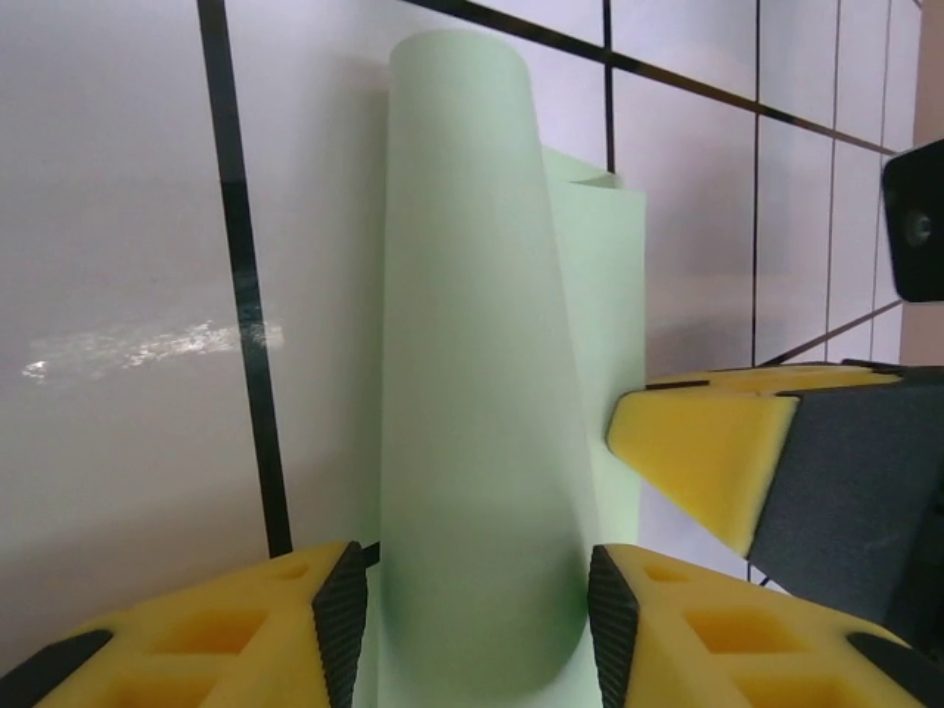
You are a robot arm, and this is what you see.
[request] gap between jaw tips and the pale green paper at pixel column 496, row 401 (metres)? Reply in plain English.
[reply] approx 0.028 m
